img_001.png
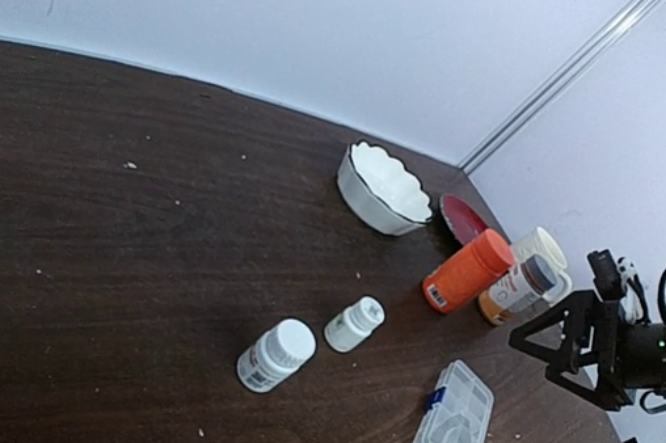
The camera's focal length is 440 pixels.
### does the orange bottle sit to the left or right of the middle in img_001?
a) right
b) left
a

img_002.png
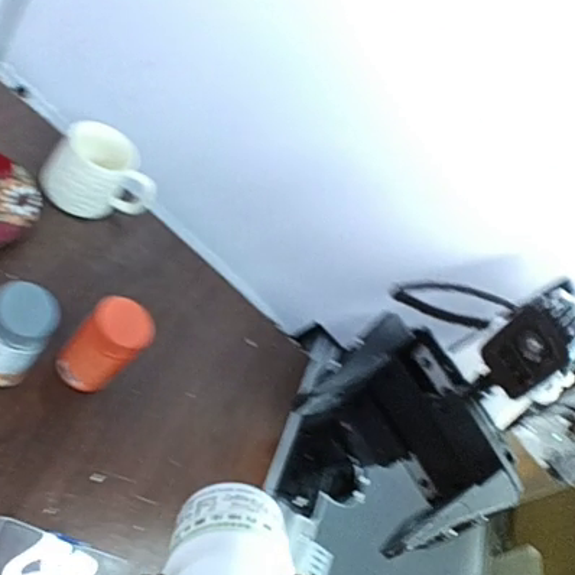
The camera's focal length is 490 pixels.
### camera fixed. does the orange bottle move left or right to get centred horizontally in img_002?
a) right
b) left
a

